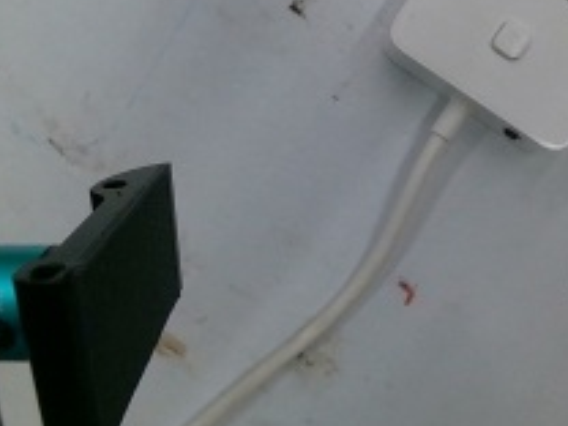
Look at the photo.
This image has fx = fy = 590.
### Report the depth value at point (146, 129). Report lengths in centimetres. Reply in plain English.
It's 27.1 cm away.

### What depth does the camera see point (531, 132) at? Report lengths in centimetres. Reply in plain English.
22.5 cm from the camera.

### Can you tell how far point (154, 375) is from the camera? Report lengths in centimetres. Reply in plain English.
28.1 cm from the camera.

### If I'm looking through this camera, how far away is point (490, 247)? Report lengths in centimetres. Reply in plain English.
I'd say 26.0 cm.

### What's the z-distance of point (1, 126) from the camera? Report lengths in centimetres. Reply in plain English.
Approximately 27.7 cm.

